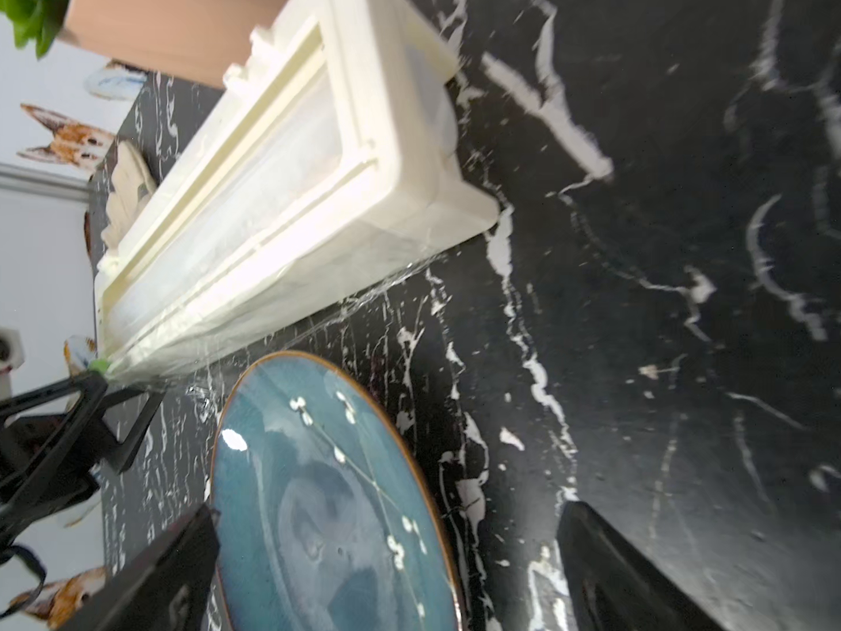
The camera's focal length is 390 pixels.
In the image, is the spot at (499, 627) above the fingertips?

No

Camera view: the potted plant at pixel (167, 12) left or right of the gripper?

Left

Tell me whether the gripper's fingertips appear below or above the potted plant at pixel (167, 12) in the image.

Below

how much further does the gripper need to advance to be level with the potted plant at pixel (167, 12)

Approx. 0.200 metres

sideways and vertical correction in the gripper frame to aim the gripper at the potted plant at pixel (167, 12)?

0.128 metres left; 0.127 metres up

